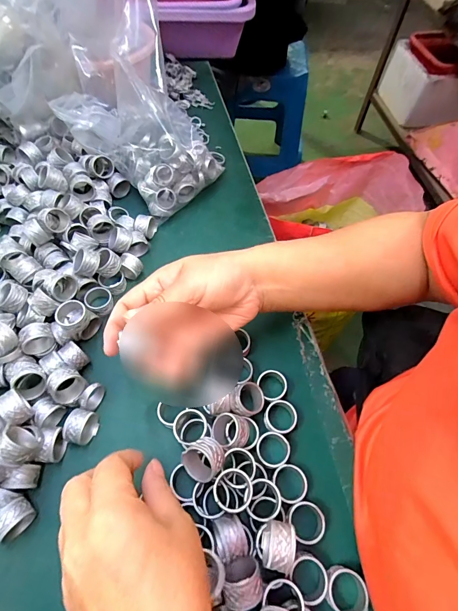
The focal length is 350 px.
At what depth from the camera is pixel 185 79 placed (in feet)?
1.907

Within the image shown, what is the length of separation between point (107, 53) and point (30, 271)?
31.3 cm

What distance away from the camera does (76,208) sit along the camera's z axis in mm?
390

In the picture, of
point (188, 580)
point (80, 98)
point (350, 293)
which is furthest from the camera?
point (80, 98)

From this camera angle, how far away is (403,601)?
208 mm

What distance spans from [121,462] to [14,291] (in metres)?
0.216

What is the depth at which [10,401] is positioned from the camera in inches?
10.67

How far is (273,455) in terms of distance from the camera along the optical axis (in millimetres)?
306

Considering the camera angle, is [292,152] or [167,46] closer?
[167,46]

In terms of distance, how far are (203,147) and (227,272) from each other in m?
0.235

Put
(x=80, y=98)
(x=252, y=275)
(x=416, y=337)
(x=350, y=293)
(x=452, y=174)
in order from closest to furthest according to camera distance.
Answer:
1. (x=252, y=275)
2. (x=350, y=293)
3. (x=416, y=337)
4. (x=80, y=98)
5. (x=452, y=174)

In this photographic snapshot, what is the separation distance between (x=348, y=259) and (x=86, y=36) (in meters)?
0.423

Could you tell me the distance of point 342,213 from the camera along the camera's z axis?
30.70 inches

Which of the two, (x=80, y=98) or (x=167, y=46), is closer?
(x=80, y=98)

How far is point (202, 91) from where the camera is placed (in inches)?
22.44

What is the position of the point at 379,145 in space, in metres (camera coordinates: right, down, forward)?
(0.625, -0.665, 1.414)

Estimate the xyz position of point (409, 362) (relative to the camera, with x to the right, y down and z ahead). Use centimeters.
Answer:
(19.5, 6.1, 38.1)

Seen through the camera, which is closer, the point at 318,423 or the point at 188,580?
the point at 188,580

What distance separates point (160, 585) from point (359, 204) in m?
0.755

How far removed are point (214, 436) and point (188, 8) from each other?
0.615 metres

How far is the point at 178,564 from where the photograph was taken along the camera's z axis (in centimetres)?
17.7

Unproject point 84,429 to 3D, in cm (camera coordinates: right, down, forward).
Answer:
(-12.6, 10.6, 30.4)

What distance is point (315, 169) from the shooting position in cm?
66.2
